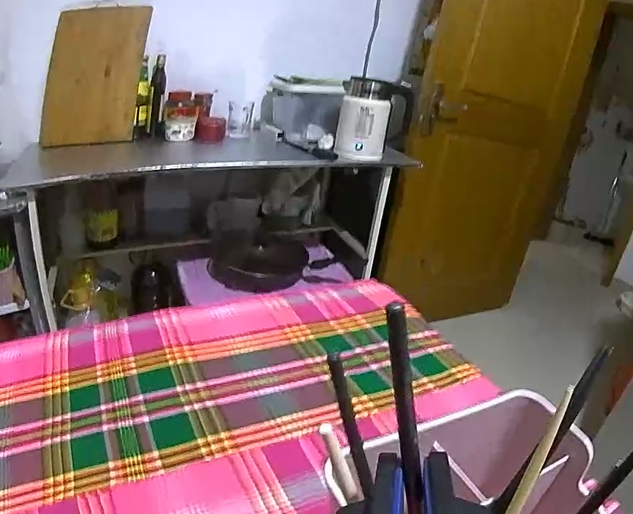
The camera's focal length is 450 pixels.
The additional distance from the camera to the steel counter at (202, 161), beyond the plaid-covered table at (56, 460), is 0.81 metres.
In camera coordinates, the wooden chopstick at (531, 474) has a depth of 0.17 metres.
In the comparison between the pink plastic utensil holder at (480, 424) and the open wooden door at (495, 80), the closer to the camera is the pink plastic utensil holder.
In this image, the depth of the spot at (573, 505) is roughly 0.21 metres.
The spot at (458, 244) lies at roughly 1.74 metres from the camera.
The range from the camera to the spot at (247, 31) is 1.40 metres.
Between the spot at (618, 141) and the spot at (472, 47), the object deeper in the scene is the spot at (618, 141).
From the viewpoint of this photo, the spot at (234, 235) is 1.49 metres away.
